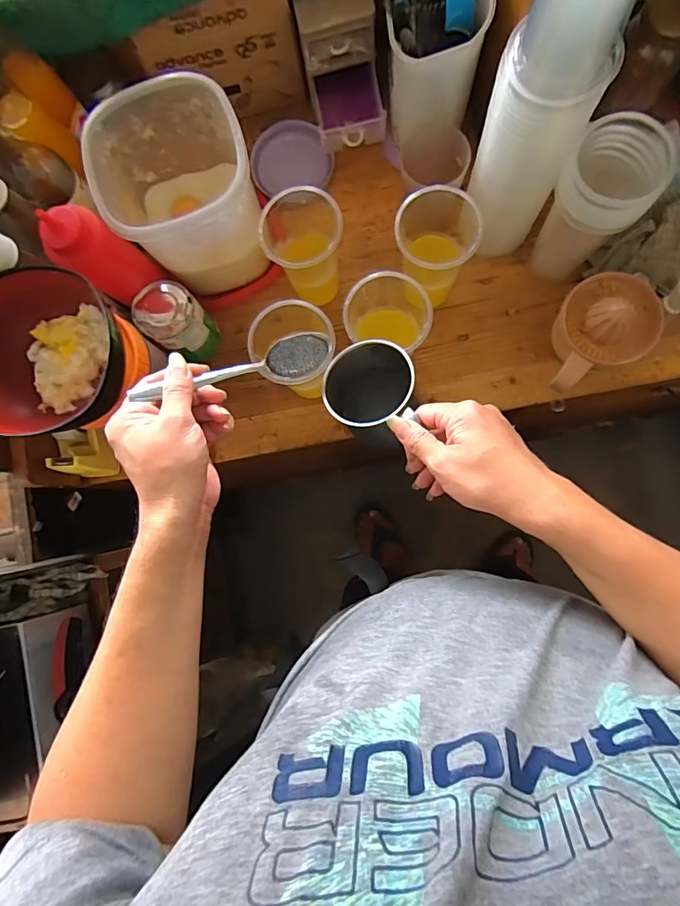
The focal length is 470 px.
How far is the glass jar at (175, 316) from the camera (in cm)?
60.4
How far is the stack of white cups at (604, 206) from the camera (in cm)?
51.8
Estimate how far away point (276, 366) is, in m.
0.395
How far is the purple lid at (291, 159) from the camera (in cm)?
67.2
